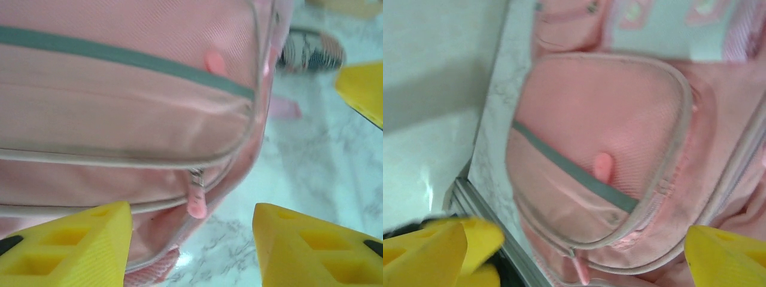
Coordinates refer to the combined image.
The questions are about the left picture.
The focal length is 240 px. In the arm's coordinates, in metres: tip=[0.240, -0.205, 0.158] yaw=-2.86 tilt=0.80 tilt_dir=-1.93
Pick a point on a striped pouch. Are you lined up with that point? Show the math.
Striped pouch: pixel (310, 50)
Going straight down, the gripper lands at: (145, 198)
Offset right in the image: about 0.238 m
Offset up in the image: about 0.172 m
Image right, in the arm's axes = (cos(yaw), sin(yaw)) = (cos(-2.86), sin(-2.86)) = (-0.961, -0.278)
Image up, in the arm's axes = (-sin(yaw), cos(yaw)) = (0.278, -0.961)
Move = offset right * image right + offset up * image up = 0.238 * (-0.961, -0.278) + 0.172 * (0.278, -0.961) = (-0.181, -0.231) m
Goal = tip + move = (0.240, -0.205) + (-0.181, -0.231) = (0.059, -0.436) m
Length of the move = sqrt((-0.181)^2 + (-0.231)^2) = 0.293 m
Lined up (within 0.02 m)? 0.293 >= 0.02, so no
